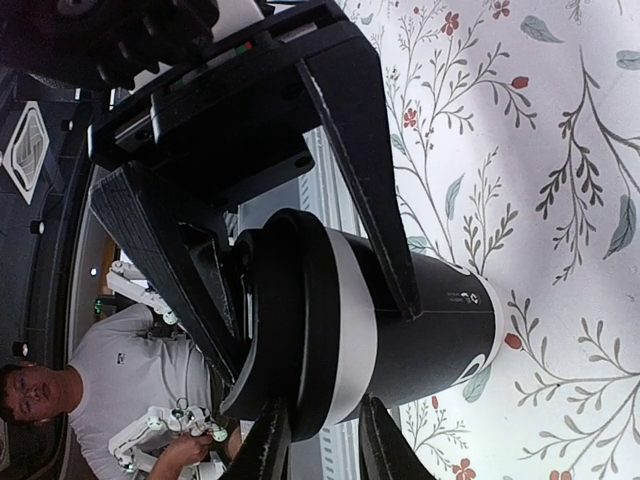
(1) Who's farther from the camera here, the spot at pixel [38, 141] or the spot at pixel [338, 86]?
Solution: Looks like the spot at pixel [38, 141].
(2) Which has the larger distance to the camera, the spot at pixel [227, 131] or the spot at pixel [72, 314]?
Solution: The spot at pixel [72, 314] is the farther one.
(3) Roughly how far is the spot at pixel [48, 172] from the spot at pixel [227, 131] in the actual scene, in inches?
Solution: About 189.6 in, straight-line.
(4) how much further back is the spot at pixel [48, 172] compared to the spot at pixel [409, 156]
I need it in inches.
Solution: My estimate is 123.1 in.
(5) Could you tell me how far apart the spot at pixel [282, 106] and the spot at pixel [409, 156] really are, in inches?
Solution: ~5.3 in
